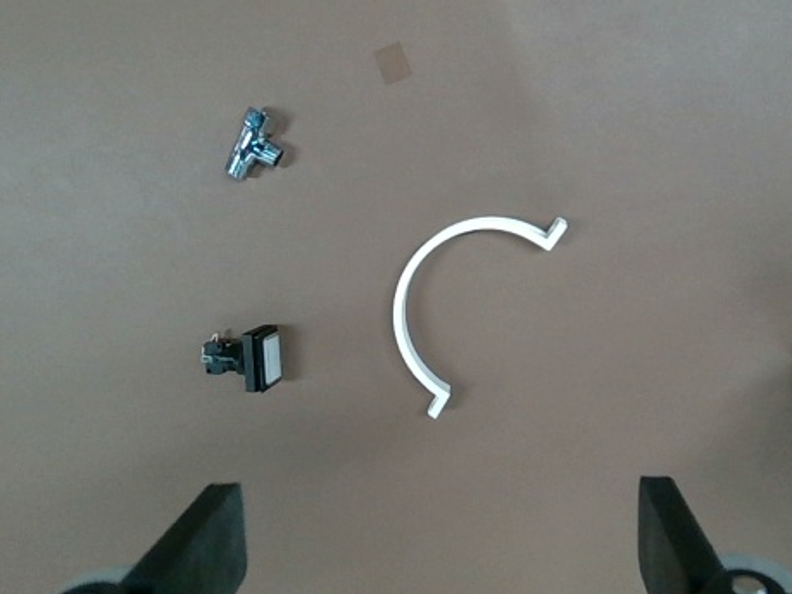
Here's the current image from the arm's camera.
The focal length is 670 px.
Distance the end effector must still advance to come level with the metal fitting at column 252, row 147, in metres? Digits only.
0.387

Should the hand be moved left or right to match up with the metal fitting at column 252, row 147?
left

